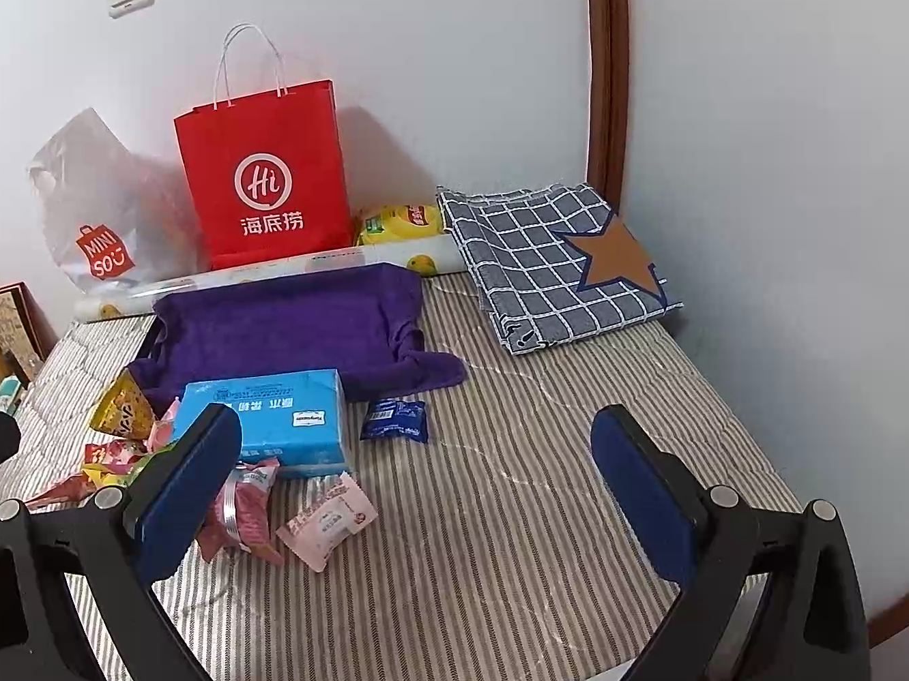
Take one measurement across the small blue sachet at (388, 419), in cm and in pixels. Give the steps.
True size ≈ 5.9 cm
Edges: (364, 418), (427, 421)
Apparent size = √((427 − 364)² + (421 − 418)²) = 63 px
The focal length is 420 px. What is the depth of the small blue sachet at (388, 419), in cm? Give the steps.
Depth = focal length × true size / apparent size = 420 × 5.9 / 63 = 39.3 cm
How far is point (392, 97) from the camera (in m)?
0.632
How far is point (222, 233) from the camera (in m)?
0.582
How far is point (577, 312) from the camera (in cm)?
47.3
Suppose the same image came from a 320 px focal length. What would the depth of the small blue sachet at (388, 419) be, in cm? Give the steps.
Depth = focal length × true size / apparent size = 320 × 5.9 / 63 = 30.0 cm
